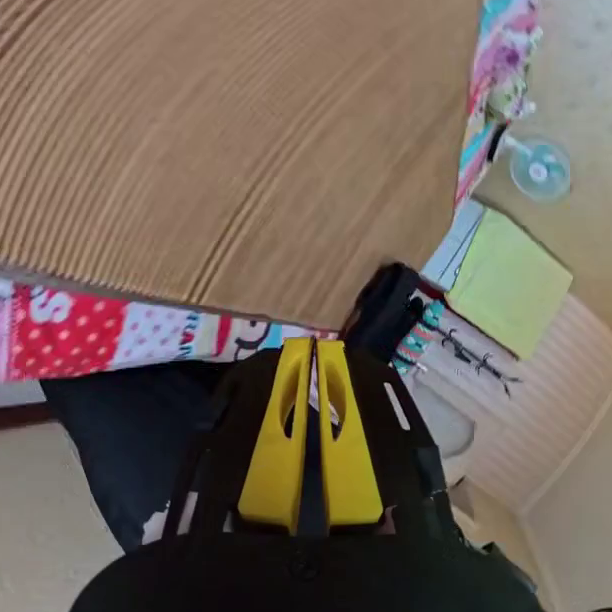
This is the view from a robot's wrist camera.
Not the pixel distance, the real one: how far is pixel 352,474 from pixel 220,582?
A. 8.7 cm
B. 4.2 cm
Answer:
B.
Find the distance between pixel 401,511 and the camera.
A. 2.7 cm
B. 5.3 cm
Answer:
B.
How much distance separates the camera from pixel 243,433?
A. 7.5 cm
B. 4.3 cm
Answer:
A.
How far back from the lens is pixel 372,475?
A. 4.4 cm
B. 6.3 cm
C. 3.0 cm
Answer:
B.
